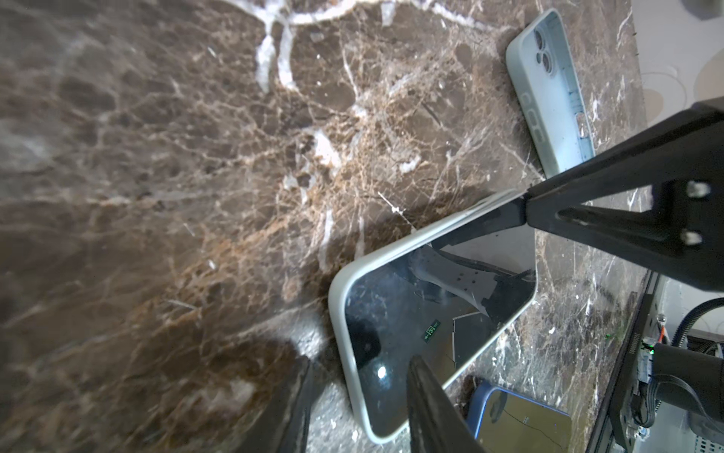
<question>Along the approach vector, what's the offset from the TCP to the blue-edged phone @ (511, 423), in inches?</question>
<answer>1.0</answer>
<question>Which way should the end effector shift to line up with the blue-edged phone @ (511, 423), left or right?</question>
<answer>right</answer>
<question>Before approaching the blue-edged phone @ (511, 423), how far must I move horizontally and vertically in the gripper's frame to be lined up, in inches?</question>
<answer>right: 3.8, down: 3.3</answer>
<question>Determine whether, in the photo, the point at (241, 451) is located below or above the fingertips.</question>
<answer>below</answer>
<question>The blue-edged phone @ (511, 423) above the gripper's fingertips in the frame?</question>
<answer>no</answer>
